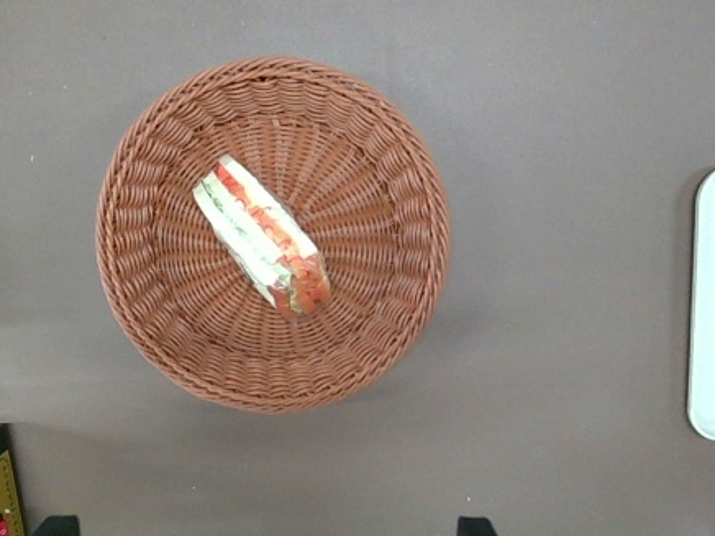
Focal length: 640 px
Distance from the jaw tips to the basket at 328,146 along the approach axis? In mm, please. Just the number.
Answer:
419
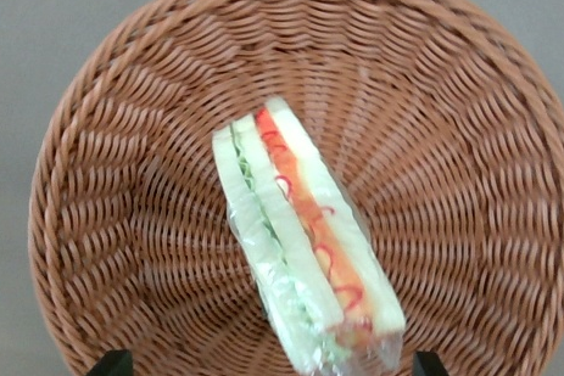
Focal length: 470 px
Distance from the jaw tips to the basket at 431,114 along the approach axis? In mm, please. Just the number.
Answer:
131
